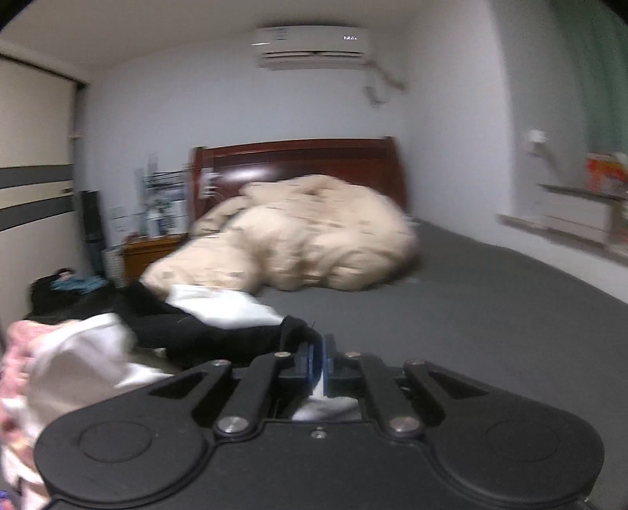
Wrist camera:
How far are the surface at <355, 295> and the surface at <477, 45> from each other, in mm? 1339 millimetres
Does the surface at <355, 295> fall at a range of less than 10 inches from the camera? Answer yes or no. No
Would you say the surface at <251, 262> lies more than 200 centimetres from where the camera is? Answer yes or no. No
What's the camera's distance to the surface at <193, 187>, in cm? 175.2 centimetres
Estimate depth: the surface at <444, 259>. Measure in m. 0.998 metres
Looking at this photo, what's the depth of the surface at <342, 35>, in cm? 156.3 centimetres
